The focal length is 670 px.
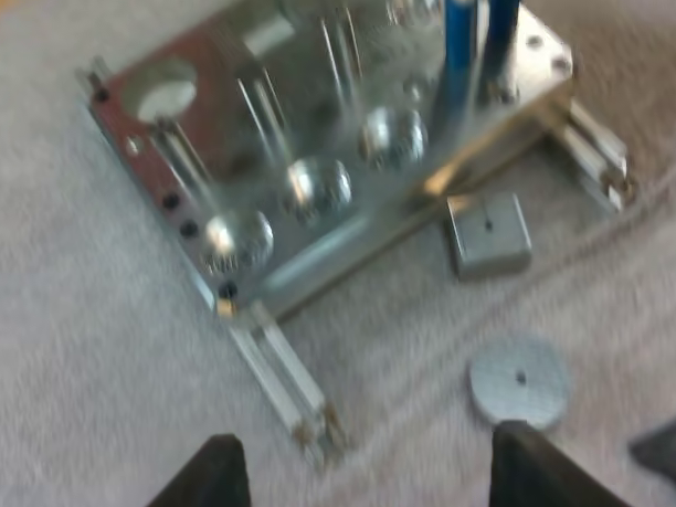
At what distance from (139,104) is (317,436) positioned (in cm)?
23.9

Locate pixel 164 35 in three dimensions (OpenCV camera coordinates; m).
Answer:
(-0.133, -0.166, 0.521)

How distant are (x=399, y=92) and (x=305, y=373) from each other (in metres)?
0.170

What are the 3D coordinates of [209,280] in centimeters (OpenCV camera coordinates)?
(-6.9, 1.4, 36.0)

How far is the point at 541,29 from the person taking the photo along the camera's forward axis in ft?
1.293

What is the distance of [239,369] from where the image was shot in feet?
1.302

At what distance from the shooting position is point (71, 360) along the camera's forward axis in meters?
0.417

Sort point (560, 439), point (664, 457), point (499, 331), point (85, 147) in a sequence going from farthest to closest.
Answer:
point (85, 147)
point (499, 331)
point (560, 439)
point (664, 457)

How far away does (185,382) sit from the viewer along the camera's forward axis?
1.308ft

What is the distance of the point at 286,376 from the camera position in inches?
14.56

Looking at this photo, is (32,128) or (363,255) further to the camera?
(32,128)

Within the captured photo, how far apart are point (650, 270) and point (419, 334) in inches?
5.33

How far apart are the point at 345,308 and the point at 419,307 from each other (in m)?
0.044

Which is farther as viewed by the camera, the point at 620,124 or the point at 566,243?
the point at 620,124

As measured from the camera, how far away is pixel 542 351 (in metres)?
0.344

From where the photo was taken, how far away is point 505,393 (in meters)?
0.338

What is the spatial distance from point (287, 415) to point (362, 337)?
66 millimetres

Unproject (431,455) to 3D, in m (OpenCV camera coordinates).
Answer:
(0.050, 0.108, 0.358)

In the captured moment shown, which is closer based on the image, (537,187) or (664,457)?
(664,457)

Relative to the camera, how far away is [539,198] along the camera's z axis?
0.413m

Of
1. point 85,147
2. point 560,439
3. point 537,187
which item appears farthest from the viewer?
point 85,147

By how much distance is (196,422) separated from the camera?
1.269ft

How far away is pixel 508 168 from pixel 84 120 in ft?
0.999
